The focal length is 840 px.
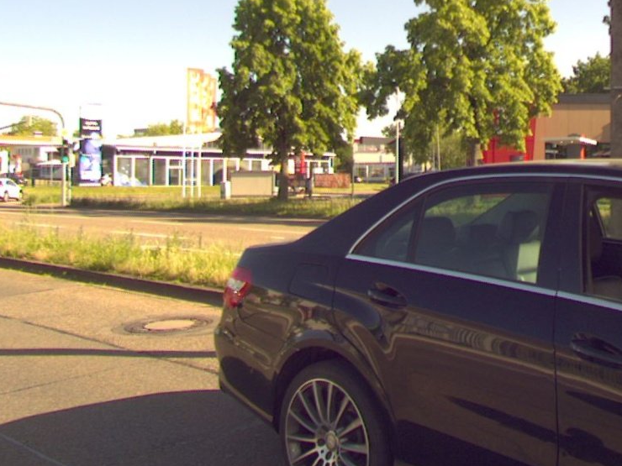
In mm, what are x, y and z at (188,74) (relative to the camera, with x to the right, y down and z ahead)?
(-8456, -10921, 60277)

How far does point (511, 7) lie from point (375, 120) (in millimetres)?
6909

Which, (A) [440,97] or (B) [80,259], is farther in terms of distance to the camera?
(A) [440,97]

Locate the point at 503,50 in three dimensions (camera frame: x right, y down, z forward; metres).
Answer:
(7.84, -7.19, 33.02)

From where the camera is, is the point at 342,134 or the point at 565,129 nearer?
the point at 342,134

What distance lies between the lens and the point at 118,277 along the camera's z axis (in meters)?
11.2

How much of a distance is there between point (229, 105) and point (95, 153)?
147ft

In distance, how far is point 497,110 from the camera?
1245 inches

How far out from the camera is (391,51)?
31.9m

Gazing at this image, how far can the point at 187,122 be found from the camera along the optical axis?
60.5 meters

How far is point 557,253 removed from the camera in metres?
4.23

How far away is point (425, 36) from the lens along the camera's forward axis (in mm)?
32327

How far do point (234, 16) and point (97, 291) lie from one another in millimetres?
33708

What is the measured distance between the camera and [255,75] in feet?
132

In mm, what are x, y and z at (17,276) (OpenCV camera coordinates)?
(-4059, 558, 12696)

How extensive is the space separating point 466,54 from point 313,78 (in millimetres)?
13006

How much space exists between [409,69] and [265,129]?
1131 centimetres

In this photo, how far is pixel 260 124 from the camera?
4063cm

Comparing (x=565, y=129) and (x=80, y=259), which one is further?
(x=565, y=129)

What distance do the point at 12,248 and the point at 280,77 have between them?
27341 millimetres

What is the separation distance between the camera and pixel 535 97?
35.0 meters

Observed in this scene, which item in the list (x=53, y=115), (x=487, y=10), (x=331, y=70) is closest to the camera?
(x=487, y=10)

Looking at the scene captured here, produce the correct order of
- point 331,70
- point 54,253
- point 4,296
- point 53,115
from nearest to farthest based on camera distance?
point 4,296, point 54,253, point 331,70, point 53,115
